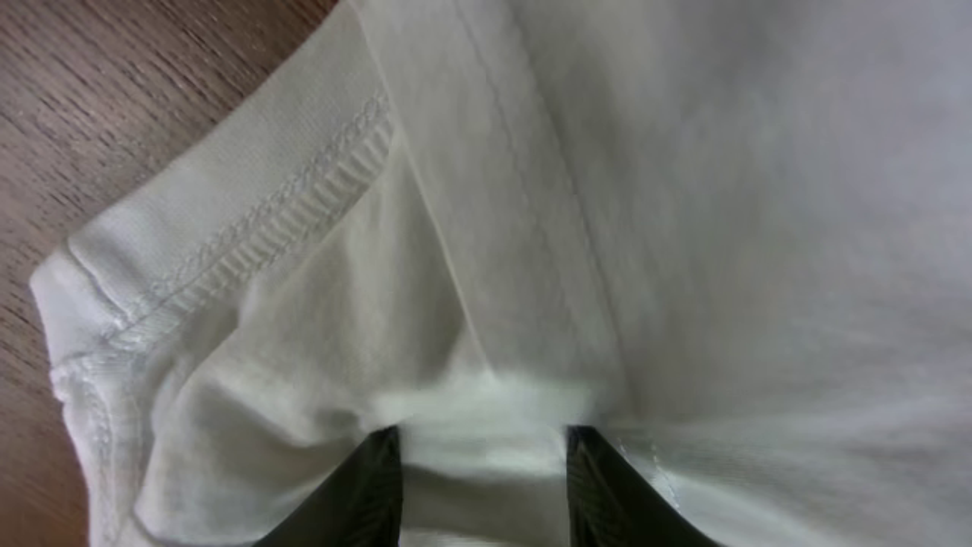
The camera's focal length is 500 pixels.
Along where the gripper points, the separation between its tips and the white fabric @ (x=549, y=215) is 0.011 metres.
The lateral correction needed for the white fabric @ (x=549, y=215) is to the right.
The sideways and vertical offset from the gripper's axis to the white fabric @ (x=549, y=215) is 0.012 metres to the right and 0.044 metres up.
